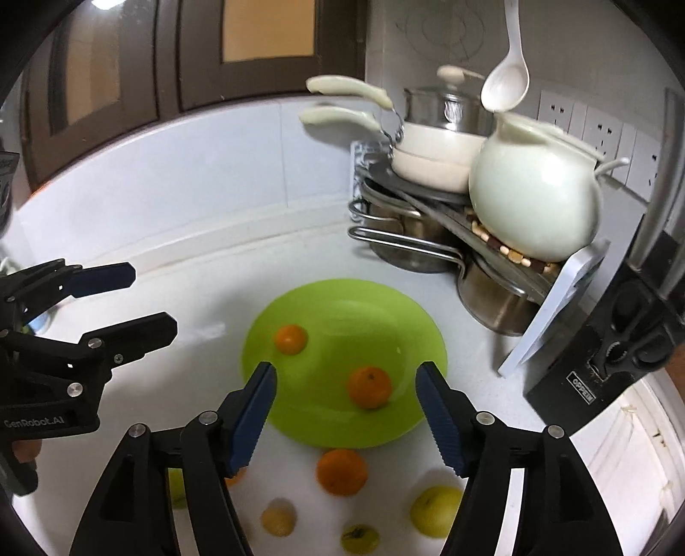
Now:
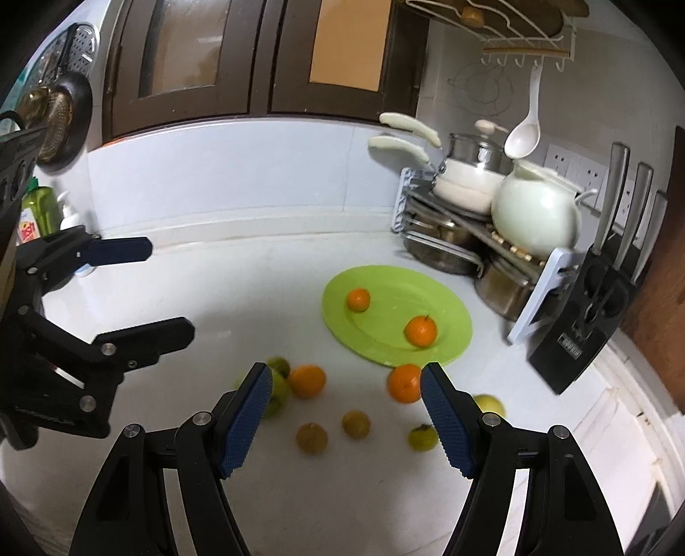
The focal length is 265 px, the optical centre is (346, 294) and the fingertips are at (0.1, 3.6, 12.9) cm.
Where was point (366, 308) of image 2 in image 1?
[304, 349]
